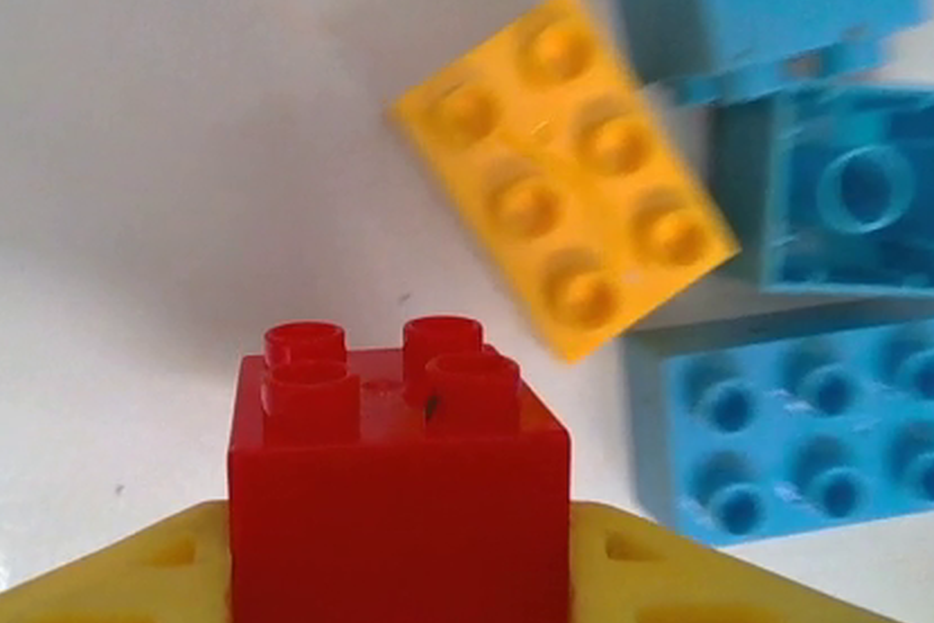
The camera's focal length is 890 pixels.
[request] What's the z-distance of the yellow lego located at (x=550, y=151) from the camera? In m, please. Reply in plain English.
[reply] Seen from the camera, the yellow lego located at (x=550, y=151) lies at a depth of 0.129m.
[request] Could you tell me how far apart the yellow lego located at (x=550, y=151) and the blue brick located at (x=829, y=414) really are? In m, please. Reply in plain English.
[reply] Straight-line distance, the yellow lego located at (x=550, y=151) to the blue brick located at (x=829, y=414): 0.059m.
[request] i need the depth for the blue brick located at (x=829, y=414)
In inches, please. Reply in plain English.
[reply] The camera is separated from the blue brick located at (x=829, y=414) by 5.3in.
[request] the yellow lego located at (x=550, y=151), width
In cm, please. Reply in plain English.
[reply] The yellow lego located at (x=550, y=151) has a width of 3.1cm.
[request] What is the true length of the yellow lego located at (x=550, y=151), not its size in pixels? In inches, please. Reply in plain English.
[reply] Taking its longest dimension, the yellow lego located at (x=550, y=151) measures about 1.8in.
